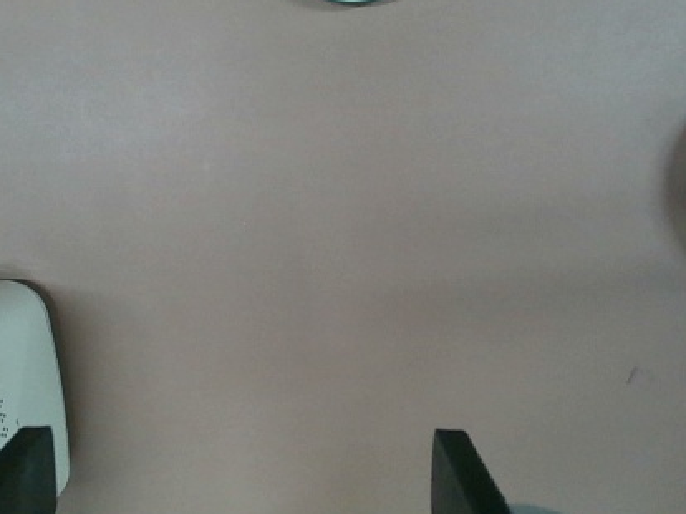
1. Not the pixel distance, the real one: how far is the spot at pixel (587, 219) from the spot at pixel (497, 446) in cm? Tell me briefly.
25.9 centimeters
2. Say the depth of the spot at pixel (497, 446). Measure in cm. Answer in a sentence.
I'd estimate 71.7 centimeters.
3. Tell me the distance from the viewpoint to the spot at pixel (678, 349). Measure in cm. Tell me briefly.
Approximately 71.0 centimeters.
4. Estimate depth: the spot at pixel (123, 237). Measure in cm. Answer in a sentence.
I'd estimate 65.5 centimeters.
